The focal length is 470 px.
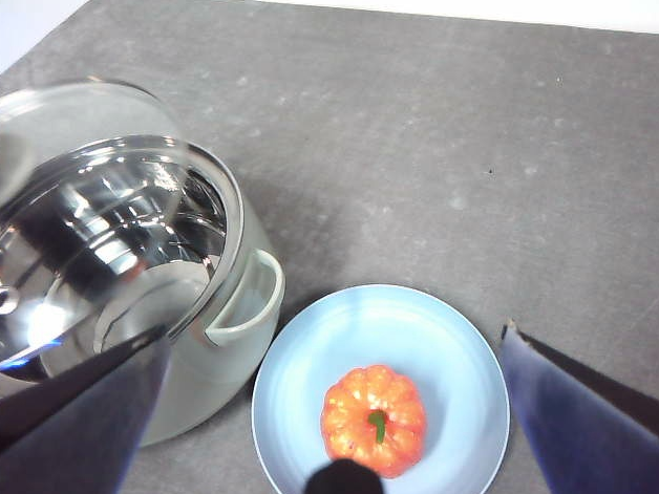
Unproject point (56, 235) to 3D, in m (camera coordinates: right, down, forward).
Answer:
(-0.238, -0.010, 0.419)

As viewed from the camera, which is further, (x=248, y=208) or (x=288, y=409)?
(x=288, y=409)

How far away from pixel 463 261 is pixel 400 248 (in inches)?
2.47

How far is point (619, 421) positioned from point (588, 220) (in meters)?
0.427

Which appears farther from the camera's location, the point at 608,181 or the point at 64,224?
the point at 608,181

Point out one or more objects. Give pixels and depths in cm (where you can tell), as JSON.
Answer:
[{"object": "lid", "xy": [56, 133]}, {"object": "pumpkin", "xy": [373, 419], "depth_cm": 32.8}]

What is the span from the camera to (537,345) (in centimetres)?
11.4

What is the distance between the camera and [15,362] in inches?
12.87

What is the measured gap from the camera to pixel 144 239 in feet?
1.527

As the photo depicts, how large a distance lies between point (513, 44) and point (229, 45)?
0.417 m

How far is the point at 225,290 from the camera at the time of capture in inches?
12.83

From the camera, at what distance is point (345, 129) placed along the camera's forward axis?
58.7 cm

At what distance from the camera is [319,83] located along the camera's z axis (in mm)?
648

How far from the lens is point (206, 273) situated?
47.0 cm

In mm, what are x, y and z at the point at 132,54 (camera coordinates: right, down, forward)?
(-316, -311, 769)

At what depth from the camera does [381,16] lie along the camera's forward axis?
28.34 inches

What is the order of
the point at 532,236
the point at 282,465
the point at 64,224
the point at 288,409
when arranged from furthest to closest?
1. the point at 532,236
2. the point at 64,224
3. the point at 288,409
4. the point at 282,465

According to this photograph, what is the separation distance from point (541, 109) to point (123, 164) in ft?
1.501
